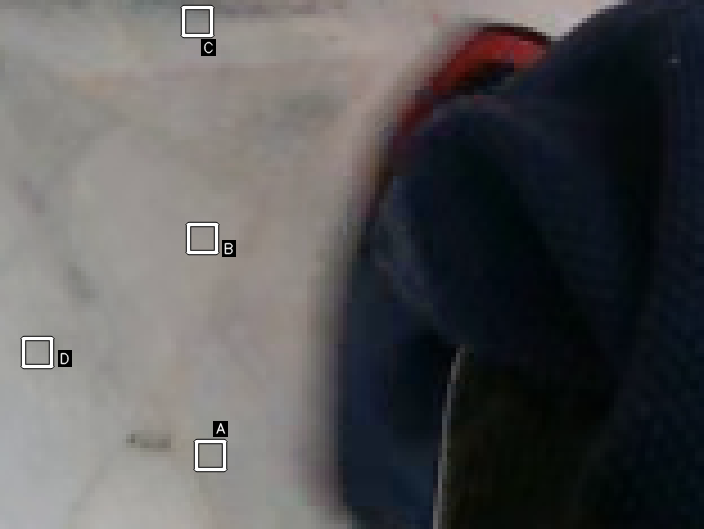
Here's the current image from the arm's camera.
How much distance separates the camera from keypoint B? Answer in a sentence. Looking through the camera, keypoint B is about 77.0 centimeters away.
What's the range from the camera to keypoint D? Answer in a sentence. The estimated depth of keypoint D from the camera is 78.7 centimeters.
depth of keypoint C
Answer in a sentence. The distance between the lens and keypoint C is 80.7 centimeters.
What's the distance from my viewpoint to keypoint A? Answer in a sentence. The camera is separated from keypoint A by 73.9 centimeters.
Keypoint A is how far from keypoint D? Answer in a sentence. The direct distance between keypoint D and keypoint A works out to 14.9 centimeters.
